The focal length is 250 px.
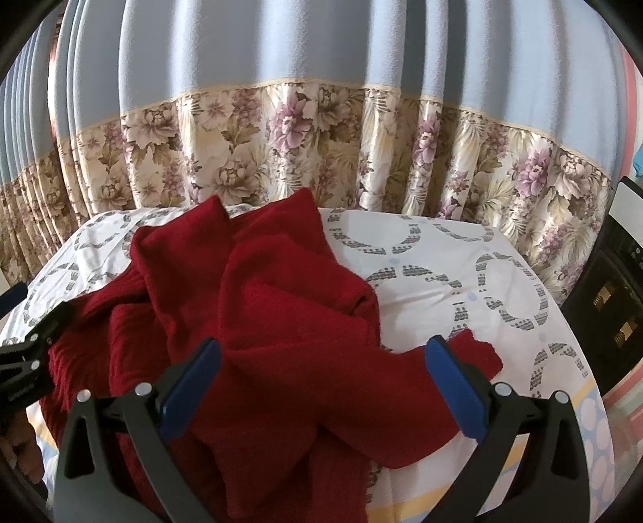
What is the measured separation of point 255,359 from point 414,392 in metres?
0.118

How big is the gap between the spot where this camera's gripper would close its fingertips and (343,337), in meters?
0.064

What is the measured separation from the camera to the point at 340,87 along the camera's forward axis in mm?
487

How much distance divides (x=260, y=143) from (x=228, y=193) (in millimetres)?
156

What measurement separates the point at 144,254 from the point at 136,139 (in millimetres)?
529

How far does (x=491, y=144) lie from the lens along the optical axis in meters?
0.480

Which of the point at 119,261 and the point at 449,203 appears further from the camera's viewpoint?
the point at 449,203

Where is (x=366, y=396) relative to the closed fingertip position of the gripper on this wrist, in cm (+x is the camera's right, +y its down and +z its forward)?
(2.9, 5.3, 1.9)

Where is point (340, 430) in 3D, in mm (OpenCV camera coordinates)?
(12, 116, 144)

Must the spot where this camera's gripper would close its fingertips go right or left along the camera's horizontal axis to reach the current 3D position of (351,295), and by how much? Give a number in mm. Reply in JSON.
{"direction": "right", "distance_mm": 27}

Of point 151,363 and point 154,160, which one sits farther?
point 154,160

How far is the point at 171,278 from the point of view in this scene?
228mm

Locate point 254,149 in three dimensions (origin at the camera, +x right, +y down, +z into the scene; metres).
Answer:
(-0.172, -0.292, 0.569)

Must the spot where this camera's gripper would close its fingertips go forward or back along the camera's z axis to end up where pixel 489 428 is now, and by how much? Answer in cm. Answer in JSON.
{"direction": "back", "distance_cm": 8.1}

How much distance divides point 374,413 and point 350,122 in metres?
0.615

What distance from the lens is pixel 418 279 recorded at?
1.039 feet

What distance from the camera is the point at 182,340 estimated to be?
0.206 m

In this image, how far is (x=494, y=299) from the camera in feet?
0.936

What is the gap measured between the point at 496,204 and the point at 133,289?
0.746 m

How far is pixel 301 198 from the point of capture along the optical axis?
0.363m

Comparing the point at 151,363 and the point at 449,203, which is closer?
the point at 151,363

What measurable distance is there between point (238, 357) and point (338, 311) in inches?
3.95

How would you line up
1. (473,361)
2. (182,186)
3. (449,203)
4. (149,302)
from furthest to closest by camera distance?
1. (182,186)
2. (449,203)
3. (149,302)
4. (473,361)

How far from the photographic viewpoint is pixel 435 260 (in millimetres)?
349

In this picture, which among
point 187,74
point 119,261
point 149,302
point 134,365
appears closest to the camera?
point 134,365

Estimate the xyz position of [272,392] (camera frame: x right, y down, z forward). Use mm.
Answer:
(-33, 85, 146)

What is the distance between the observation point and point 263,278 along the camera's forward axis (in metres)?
0.232
